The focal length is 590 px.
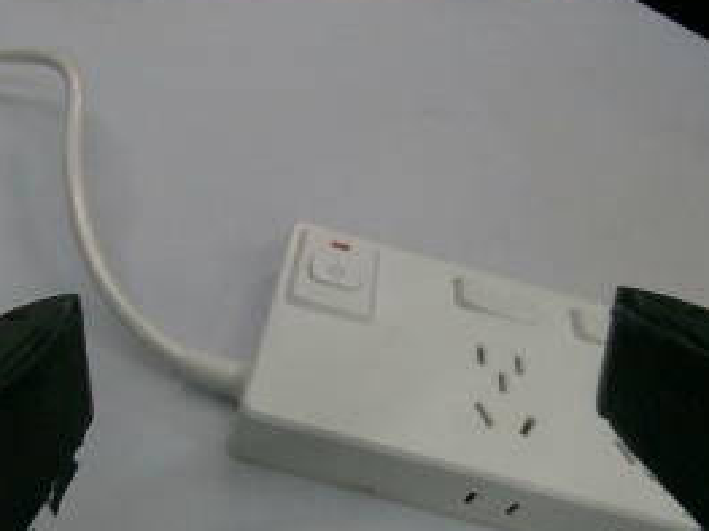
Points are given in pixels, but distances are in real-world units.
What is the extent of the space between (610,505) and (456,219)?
0.499ft

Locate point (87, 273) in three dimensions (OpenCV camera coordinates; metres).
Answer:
(-0.097, 0.003, 0.202)

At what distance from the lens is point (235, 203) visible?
0.254 metres

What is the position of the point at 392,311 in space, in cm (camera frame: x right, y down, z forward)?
(1.2, 1.5, 19.8)

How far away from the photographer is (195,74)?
1.067ft

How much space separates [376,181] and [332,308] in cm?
12.2

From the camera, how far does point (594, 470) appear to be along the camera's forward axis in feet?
0.577

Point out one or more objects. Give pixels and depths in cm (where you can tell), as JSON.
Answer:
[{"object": "strip", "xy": [440, 405], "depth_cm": 17.6}, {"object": "cable", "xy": [76, 163]}]

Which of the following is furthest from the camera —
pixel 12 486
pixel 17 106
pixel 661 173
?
pixel 661 173

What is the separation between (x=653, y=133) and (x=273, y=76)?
10.37 inches

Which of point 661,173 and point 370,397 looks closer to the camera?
point 370,397

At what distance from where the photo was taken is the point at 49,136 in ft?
0.826

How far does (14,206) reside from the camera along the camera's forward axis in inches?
8.48

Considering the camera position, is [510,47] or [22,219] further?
[510,47]

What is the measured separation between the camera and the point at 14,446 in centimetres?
6.5

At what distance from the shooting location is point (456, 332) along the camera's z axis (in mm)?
199

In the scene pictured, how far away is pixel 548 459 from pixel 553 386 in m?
0.028

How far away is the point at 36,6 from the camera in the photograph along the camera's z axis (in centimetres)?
33.3
